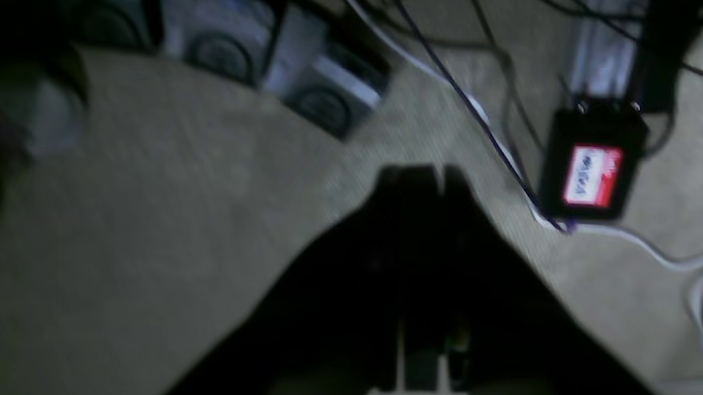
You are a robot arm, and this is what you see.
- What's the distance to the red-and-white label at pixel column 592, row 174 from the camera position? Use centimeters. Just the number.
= 51.9
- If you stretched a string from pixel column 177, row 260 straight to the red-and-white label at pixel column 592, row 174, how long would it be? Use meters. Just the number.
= 0.603
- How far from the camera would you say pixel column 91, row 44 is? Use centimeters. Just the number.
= 62.2
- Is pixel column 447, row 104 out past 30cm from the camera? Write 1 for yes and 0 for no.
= 1
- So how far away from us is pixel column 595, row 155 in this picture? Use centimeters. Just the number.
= 50.7
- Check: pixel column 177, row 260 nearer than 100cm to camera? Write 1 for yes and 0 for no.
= 1
